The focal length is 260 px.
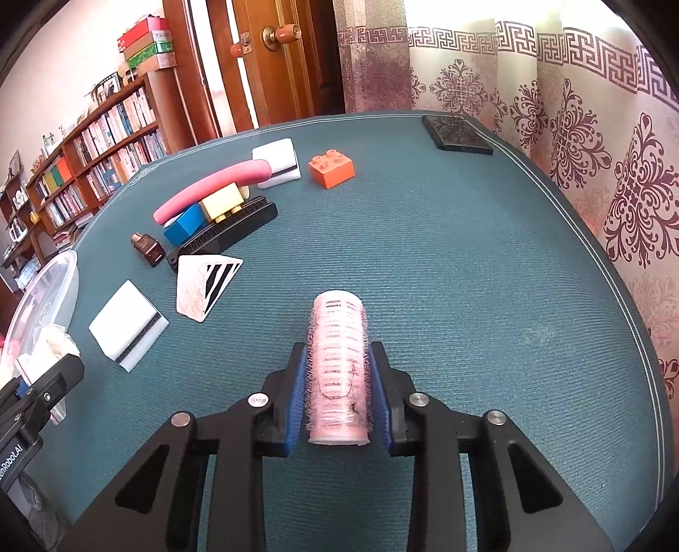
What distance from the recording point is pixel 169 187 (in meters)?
0.336

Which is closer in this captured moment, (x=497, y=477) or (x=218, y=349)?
(x=497, y=477)

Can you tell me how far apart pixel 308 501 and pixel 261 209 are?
8.18 inches

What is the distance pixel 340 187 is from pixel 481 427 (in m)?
0.226

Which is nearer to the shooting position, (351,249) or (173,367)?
(173,367)

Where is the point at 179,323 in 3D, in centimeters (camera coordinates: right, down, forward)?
(-11.1, 2.8, 16.1)

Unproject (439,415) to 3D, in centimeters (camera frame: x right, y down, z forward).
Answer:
(3.2, 4.0, 6.8)

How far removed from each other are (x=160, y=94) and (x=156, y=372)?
1310 mm

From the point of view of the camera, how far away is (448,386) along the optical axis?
11.1 cm

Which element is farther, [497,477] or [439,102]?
[439,102]

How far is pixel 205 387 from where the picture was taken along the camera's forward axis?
0.420 feet

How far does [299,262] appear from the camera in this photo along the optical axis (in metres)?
0.182

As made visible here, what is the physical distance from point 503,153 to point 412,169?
0.165 meters

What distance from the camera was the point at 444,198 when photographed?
21.1 cm

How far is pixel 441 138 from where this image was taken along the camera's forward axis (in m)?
0.294

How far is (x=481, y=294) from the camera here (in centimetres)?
14.2

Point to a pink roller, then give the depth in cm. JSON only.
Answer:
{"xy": [338, 365], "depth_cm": 10.5}

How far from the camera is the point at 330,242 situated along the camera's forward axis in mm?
191
